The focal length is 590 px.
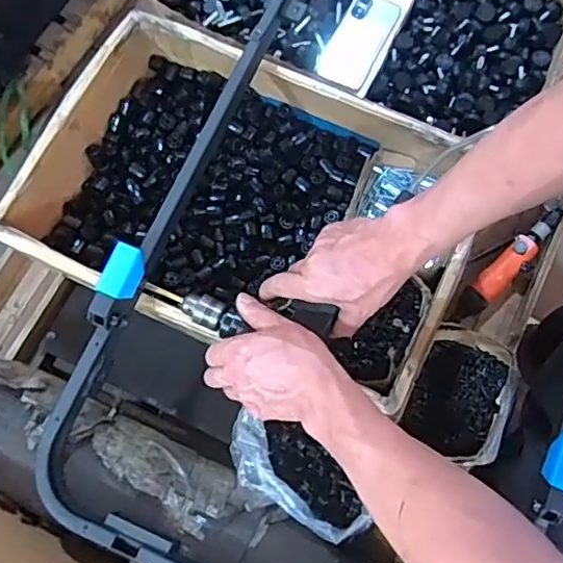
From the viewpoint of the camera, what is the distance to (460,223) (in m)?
0.519

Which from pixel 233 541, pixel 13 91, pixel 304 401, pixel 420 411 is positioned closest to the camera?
pixel 304 401

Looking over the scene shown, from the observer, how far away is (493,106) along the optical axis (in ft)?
2.631

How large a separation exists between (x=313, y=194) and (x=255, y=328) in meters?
0.291

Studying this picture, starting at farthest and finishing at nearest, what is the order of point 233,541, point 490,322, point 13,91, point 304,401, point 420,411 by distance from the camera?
point 13,91 > point 490,322 > point 420,411 > point 233,541 > point 304,401

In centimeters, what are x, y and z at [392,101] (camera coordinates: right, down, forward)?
(16.4, -26.2, 83.7)

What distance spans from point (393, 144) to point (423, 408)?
14.24 inches

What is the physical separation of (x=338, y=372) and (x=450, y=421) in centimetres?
30.7

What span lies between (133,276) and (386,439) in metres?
0.307

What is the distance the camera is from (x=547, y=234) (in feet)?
2.758

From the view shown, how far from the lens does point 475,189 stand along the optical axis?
0.497 m

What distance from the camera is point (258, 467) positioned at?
0.639 m

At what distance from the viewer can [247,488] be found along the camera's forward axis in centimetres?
64.0

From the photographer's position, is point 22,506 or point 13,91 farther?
point 13,91

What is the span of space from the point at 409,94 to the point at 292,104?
17.5cm

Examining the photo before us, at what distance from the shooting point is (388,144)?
78.7cm

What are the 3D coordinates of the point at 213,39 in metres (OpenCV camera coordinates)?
(-0.086, -0.318, 0.780)

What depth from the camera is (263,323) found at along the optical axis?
23.92 inches

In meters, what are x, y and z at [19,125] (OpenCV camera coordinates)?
(-0.689, -0.419, 1.664)

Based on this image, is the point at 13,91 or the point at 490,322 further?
the point at 13,91

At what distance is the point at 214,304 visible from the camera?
649 mm

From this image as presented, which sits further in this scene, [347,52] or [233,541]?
[347,52]

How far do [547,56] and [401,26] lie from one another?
0.727ft
